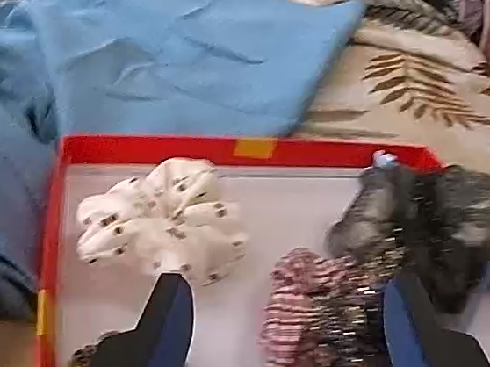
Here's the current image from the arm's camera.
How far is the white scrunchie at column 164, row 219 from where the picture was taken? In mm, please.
246 millimetres

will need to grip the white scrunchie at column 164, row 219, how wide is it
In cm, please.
8.3 centimetres

